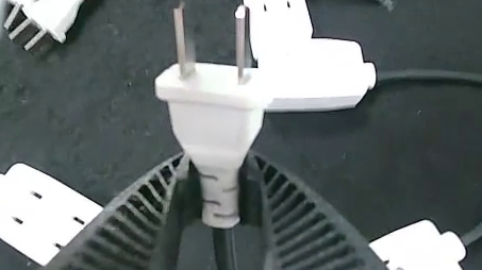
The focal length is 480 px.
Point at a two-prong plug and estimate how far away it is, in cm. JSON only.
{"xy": [212, 104], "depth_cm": 10.5}
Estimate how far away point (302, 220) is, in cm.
10.2
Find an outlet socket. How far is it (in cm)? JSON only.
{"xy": [276, 4], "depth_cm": 24.5}
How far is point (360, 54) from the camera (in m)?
0.24
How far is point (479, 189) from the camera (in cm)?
22.6
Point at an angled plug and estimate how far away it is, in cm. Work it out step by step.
Location: (57, 11)
Opposite edges: (38, 0), (73, 20)
Apparent size = √((73 − 38)² + (20 − 0)²) = 40 px
True size ≈ 2.1 cm
Depth = focal length × true size / apparent size = 480 × 2.1 / 40 = 25.2 cm
